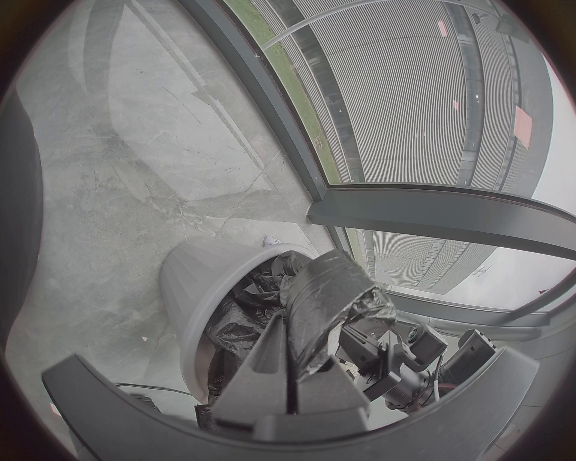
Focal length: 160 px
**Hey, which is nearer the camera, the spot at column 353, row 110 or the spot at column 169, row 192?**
Pretty sure it's the spot at column 169, row 192.

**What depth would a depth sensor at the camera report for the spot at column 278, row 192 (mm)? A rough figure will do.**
Approximately 488 mm.

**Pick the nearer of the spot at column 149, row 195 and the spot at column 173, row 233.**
The spot at column 149, row 195, by the look of it.

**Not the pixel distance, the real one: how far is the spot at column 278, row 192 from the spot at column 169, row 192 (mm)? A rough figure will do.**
Around 314 mm, point to point.

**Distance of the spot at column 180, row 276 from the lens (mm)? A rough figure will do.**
It's 159 mm away.

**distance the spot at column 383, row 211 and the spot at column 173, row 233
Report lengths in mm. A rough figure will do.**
Estimated: 585 mm.

